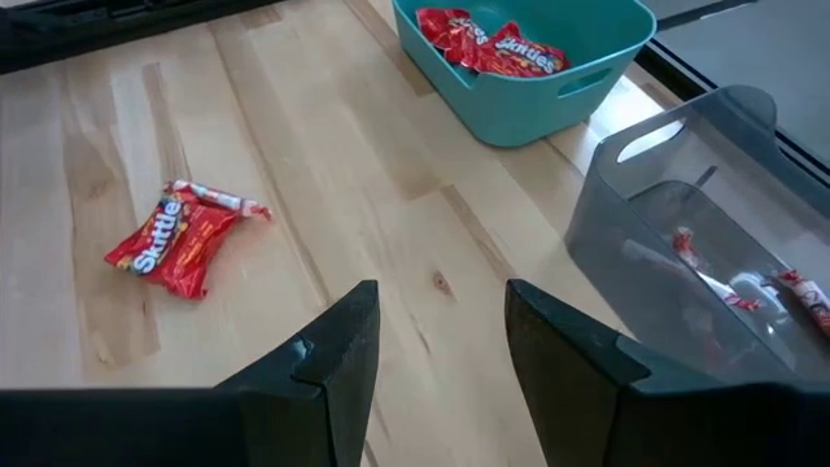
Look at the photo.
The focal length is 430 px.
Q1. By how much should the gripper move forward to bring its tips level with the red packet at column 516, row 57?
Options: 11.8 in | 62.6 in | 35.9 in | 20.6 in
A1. 11.8 in

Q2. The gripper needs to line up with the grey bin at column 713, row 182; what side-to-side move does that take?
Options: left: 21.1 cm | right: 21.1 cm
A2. right: 21.1 cm

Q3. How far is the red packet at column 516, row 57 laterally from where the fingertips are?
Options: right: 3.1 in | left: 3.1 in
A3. right: 3.1 in

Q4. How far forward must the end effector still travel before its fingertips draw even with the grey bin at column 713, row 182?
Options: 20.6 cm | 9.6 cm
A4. 20.6 cm

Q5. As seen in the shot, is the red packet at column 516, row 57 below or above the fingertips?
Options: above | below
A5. above

